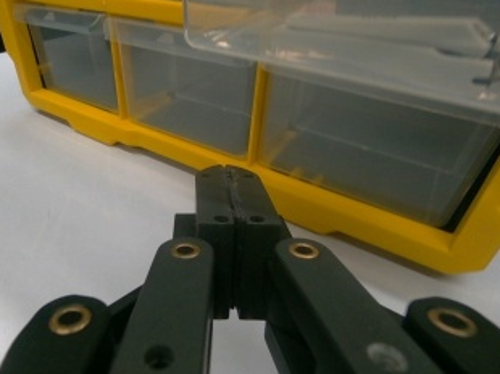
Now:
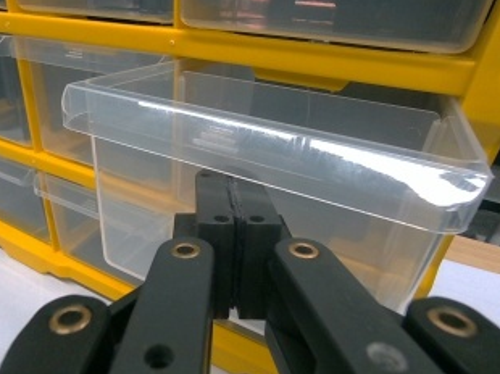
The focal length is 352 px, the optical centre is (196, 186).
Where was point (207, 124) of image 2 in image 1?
out of view
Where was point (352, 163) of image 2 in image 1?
out of view
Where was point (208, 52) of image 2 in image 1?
out of view
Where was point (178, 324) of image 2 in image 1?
on the gripper
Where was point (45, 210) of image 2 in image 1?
[114, 67]
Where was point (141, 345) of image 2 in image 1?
on the gripper
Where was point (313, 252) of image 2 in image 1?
on the gripper
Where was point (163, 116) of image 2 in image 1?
out of view
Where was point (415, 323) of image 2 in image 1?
on the gripper
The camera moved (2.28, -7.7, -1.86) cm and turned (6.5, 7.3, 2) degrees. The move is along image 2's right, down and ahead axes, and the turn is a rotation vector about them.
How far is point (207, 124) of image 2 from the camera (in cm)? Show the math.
Match in image 1: out of view, so can't triangulate
Depth by eye ≈ 9.4 cm
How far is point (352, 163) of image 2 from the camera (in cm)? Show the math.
Match in image 1: out of view, so can't triangulate
Depth by eye ≈ 7.8 cm
